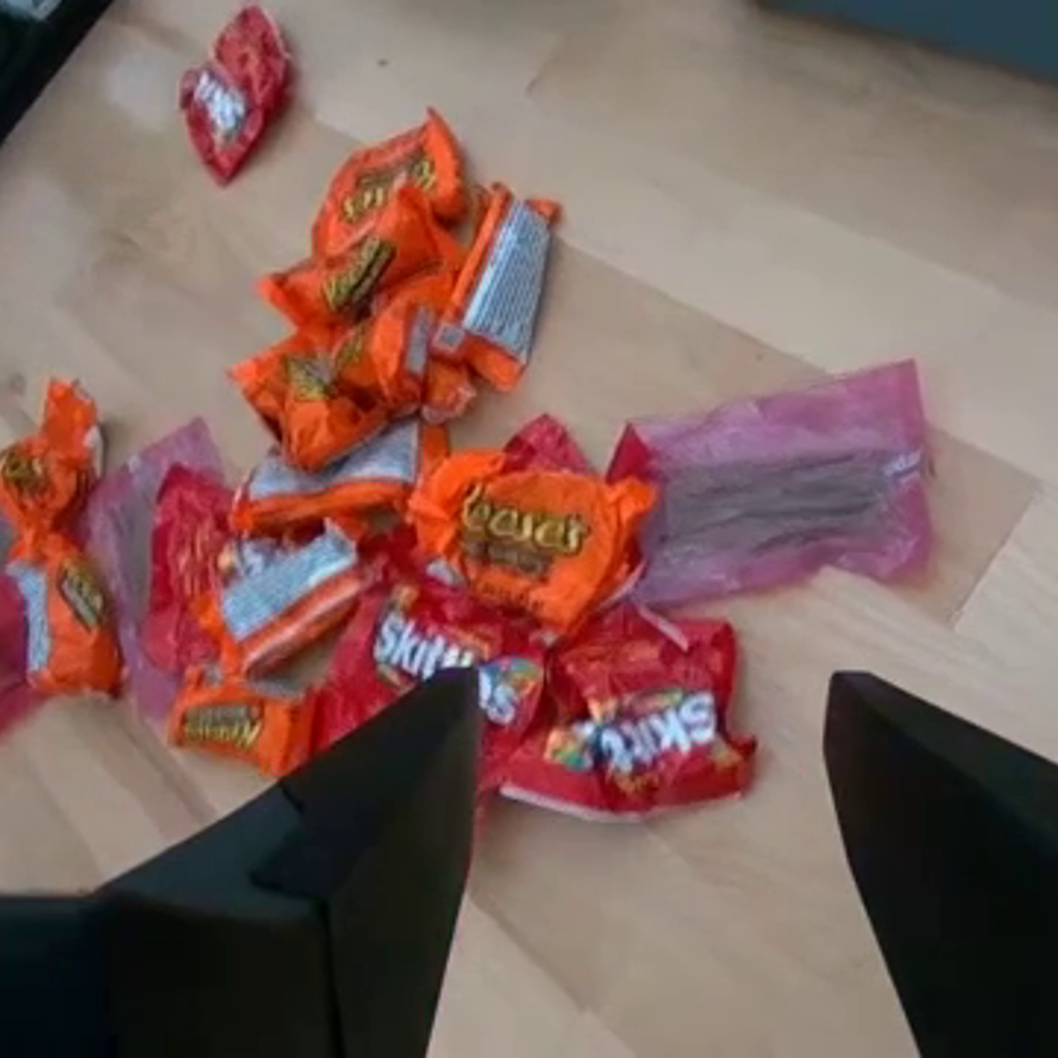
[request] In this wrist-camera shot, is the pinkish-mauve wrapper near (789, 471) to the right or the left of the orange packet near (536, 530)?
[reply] right
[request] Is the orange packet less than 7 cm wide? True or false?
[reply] True
